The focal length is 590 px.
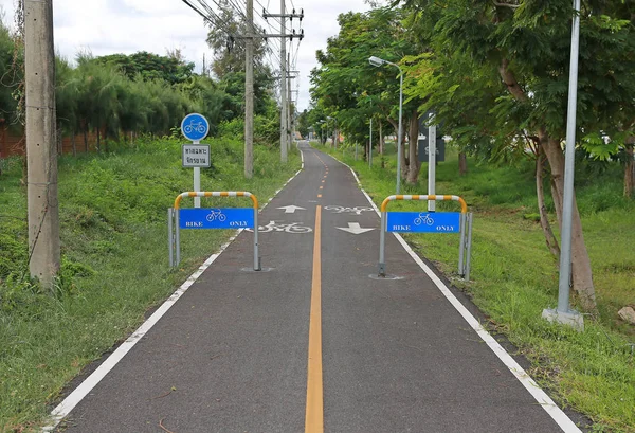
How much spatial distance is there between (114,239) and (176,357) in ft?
22.5

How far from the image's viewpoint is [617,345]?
6207mm

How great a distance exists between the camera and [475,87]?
34.6 feet

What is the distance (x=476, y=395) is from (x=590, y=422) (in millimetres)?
867

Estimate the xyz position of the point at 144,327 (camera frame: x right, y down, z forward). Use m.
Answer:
(-1.94, 1.25, 6.62)

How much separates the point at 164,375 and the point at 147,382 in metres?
0.20

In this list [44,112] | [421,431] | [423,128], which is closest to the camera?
[421,431]

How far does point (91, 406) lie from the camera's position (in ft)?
15.0

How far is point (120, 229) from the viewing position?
12898mm

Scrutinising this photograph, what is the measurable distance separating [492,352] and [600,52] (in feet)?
15.6

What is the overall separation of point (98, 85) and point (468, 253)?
19266 millimetres

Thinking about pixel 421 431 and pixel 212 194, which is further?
pixel 212 194

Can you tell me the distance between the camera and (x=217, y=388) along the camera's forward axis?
4.93 metres

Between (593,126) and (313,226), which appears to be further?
(313,226)

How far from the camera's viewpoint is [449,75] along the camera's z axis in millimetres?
10766

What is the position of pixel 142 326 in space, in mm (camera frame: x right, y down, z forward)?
(-1974, 1241, 6652)

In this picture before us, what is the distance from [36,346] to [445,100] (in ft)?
28.2

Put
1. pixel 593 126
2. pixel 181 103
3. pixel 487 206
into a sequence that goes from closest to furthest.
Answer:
pixel 593 126, pixel 487 206, pixel 181 103

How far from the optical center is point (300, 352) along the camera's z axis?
5.87 metres

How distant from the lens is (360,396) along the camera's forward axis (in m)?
4.79

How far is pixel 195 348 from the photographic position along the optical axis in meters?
5.95

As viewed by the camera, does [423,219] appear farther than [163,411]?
Yes

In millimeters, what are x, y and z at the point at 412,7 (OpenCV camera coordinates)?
(1507, -3317, 9391)
